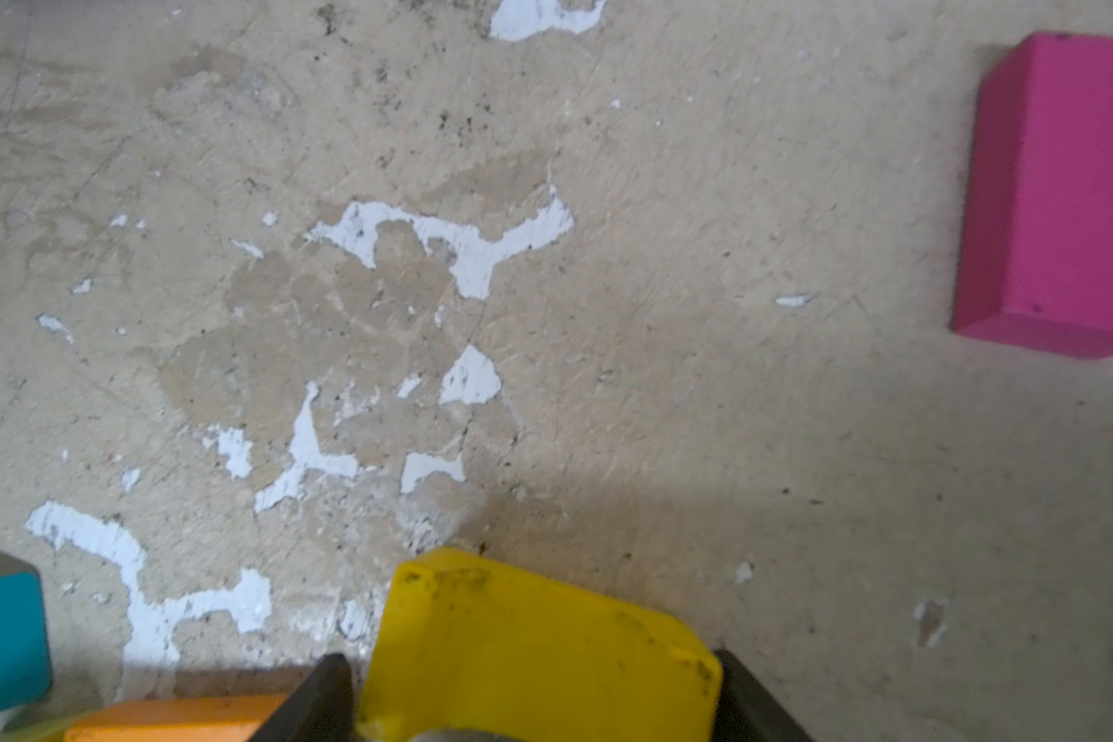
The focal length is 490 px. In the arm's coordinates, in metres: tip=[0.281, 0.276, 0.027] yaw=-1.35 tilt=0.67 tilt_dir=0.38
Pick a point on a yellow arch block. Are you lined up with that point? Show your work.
Yellow arch block: at (538, 663)
Going straight down, the gripper lands at: (519, 684)
Error right in the picture ≈ 0.004 m
Error up in the picture ≈ 0.005 m
Picture right, in the arm's axes = (cos(yaw), sin(yaw)) = (cos(-1.35), sin(-1.35)) = (0.219, -0.976)
Picture up, in the arm's axes = (-sin(yaw), cos(yaw)) = (0.976, 0.219)
Move = error right × picture right + error up × picture up = 0.004 × (0.219, -0.976) + 0.005 × (0.976, 0.219) = (0.006, -0.003) m
Goal = tip + move = (0.281, 0.276) + (0.006, -0.003) = (0.287, 0.273) m
Distance to move = √(0.006² + (-0.003)²) = 0.007 m
Lined up (within 0.02 m)? 0.007 < 0.02, so yes
